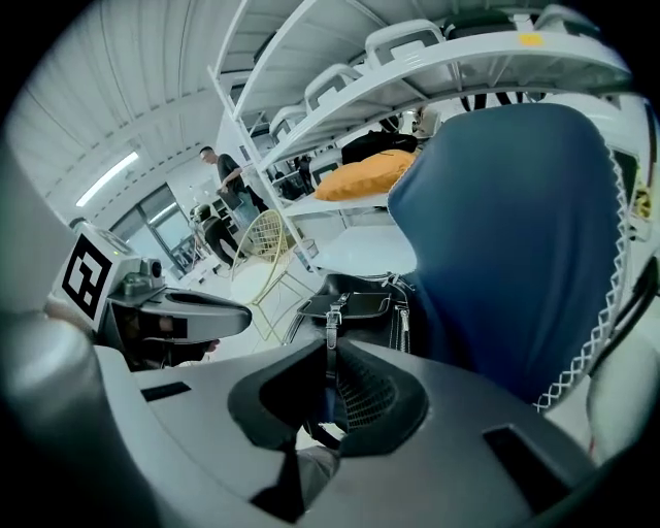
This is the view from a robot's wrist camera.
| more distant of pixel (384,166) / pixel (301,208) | pixel (301,208) |
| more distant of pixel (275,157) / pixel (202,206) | pixel (202,206) |
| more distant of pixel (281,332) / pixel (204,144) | pixel (204,144) |
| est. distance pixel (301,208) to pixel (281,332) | 925 mm |
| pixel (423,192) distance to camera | 282 mm |
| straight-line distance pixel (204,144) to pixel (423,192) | 4930 mm |
